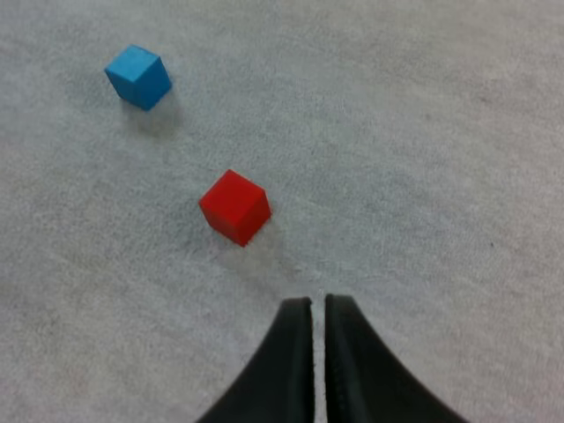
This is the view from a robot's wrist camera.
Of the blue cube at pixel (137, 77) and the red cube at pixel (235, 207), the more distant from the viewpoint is the blue cube.
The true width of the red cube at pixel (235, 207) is 5.3cm.
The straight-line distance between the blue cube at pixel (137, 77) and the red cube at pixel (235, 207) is 18.6cm.
